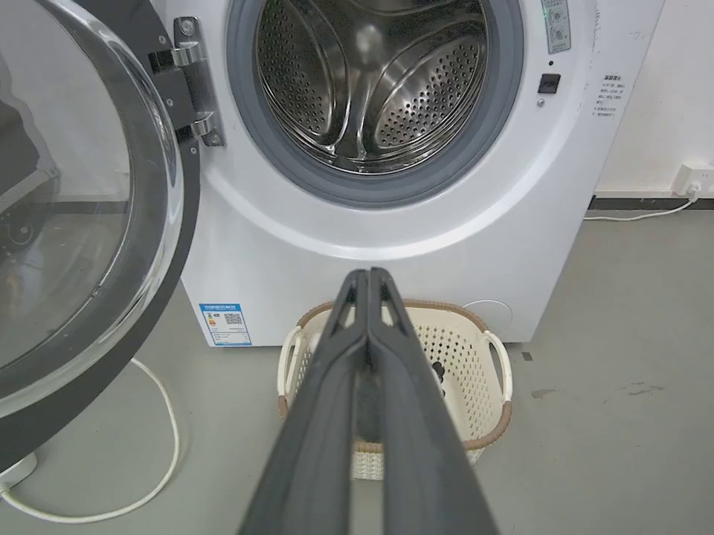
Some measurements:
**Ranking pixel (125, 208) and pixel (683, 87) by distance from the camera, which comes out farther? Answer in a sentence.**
Measured from the camera, the farther of pixel (125, 208) and pixel (683, 87) is pixel (683, 87).

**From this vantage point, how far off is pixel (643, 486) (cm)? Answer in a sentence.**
In this image, the depth of pixel (643, 486) is roughly 50.6 centimetres.

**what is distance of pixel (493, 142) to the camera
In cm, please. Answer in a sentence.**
In camera coordinates, pixel (493, 142) has a depth of 46.5 centimetres.

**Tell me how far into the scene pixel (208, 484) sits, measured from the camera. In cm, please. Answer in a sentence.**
Judging by eye, pixel (208, 484) is 54.1 centimetres from the camera.

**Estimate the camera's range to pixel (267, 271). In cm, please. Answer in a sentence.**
Pixel (267, 271) sits 57.9 centimetres from the camera.

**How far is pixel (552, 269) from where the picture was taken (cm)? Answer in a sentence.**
The camera sees pixel (552, 269) at a depth of 56.4 centimetres.

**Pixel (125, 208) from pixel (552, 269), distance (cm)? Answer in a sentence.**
Measured in 3D, the distance from pixel (125, 208) to pixel (552, 269) is 57.4 centimetres.

